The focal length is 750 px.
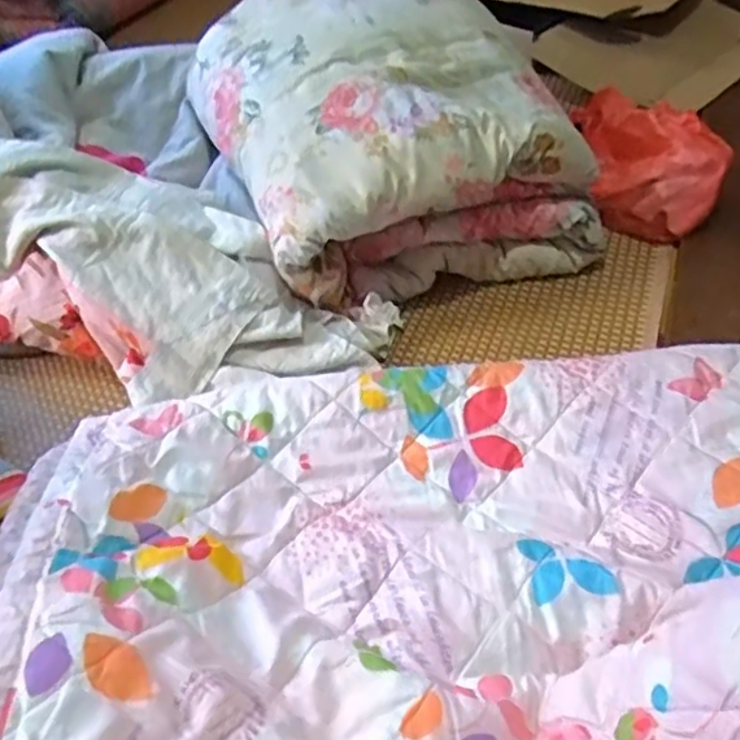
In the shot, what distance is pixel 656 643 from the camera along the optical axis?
51.8 cm

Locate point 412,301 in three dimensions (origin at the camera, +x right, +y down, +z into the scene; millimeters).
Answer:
(56, -91, 991)

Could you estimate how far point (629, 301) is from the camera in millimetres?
1001

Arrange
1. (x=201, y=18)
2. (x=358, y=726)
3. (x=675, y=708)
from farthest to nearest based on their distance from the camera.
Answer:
(x=201, y=18)
(x=358, y=726)
(x=675, y=708)

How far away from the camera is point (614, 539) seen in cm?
71.0

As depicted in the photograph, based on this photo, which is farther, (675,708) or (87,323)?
(87,323)

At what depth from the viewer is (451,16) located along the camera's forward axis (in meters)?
1.028

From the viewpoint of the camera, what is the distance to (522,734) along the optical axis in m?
0.567

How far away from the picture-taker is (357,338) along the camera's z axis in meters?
0.927

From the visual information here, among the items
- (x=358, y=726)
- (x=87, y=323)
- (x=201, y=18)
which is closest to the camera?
(x=358, y=726)

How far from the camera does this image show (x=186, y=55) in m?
1.241

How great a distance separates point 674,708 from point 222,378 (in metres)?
0.608

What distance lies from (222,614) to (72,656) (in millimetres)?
135

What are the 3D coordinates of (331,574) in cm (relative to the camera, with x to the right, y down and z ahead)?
(-3.4, 18.3, 68.4)

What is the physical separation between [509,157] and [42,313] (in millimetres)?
603

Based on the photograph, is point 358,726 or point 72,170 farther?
point 72,170

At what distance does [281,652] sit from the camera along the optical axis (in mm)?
603

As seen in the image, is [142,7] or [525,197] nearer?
[525,197]

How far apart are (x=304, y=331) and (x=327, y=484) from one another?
21.9cm

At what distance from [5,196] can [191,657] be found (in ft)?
2.220

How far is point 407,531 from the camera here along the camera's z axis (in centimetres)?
71.3

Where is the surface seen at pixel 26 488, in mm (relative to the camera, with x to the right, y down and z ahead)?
(-322, 111, 718)

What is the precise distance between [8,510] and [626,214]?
835 millimetres
